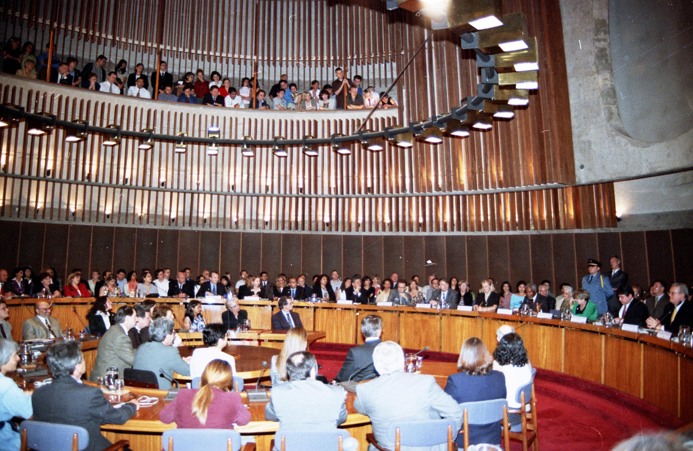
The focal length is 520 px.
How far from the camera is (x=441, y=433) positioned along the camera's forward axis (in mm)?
2830

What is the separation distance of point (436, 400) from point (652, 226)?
7003mm

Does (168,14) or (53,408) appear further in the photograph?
(168,14)

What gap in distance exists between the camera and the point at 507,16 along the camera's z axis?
4373 millimetres

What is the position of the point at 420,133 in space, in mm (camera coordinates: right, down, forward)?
(978, -1221, 6900)

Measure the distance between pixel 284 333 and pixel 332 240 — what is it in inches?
200

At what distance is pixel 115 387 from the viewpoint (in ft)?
12.2

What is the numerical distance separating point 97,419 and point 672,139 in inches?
310

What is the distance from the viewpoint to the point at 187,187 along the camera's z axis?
12.1 m

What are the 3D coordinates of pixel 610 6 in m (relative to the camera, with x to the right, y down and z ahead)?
(4.21, -3.51, 8.36)

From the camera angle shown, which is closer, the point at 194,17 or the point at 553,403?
the point at 553,403

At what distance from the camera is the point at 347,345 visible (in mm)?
9327

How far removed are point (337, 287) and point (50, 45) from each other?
7.63 metres

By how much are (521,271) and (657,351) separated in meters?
4.72

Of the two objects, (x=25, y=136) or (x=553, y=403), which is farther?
(x=25, y=136)

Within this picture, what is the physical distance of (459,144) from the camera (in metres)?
10.7

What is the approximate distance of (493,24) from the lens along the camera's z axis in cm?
435

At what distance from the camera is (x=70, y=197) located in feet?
36.0

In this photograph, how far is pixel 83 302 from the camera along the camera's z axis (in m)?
8.48

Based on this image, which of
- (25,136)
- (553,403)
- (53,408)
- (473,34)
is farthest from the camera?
(25,136)

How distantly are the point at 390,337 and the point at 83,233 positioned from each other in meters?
6.74

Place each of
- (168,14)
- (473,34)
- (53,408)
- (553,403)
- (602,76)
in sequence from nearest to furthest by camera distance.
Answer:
(53,408) < (473,34) < (553,403) < (602,76) < (168,14)

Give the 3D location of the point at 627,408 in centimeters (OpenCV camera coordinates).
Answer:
(294, 191, 545)
